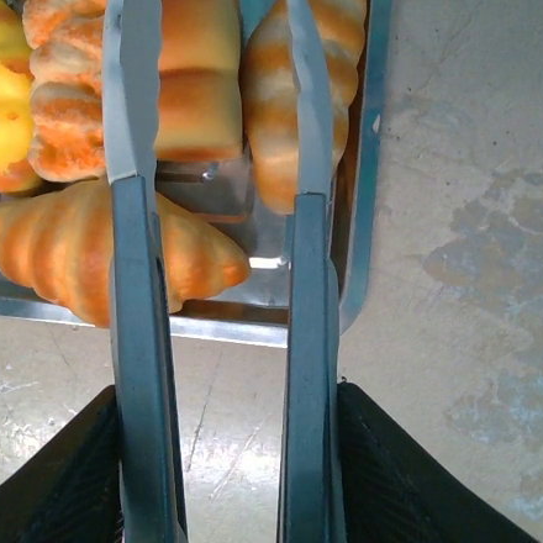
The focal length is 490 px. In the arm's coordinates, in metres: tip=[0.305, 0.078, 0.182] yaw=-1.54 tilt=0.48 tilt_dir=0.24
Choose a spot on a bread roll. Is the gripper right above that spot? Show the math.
Bread roll: at (198, 87)
Spot straight below the gripper: (266, 298)
Error right in the picture ≈ -0.024 m
Error up in the picture ≈ 0.097 m
Picture right, in the arm's axes = (cos(yaw), sin(yaw)) = (cos(-1.54), sin(-1.54)) = (0.031, -1.000)
Picture up, in the arm's axes = (-sin(yaw), cos(yaw)) = (1.000, 0.031)
Move = error right × picture right + error up × picture up = -0.024 × (0.031, -1.000) + 0.097 × (1.000, 0.031) = (0.096, 0.027) m
Goal = tip + move = (0.305, 0.078) + (0.096, 0.027) = (0.401, 0.105) m
Distance to move = √(0.096² + 0.027²) = 0.100 m
Lined up (within 0.02 m)? 0.100 ≥ 0.02, so no
